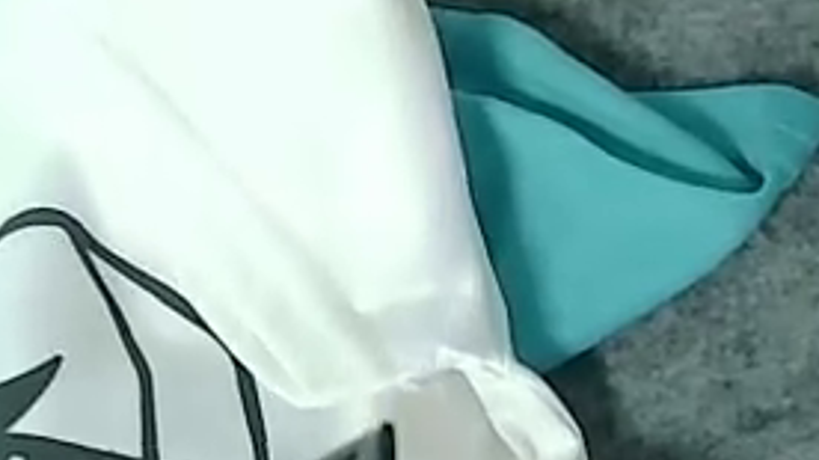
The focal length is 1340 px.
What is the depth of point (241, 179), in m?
0.263
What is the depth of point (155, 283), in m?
0.268
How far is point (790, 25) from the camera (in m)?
0.280
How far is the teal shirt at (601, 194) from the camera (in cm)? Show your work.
Real size ≈ 5.9 cm
Endpoints: (559, 367), (627, 91)
Apparent size = √((627 - 559)² + (367 - 91)²) = 284 px
Distance = focal length × real size / apparent size = 1340 × 5.9 / 284 = 27.8 cm
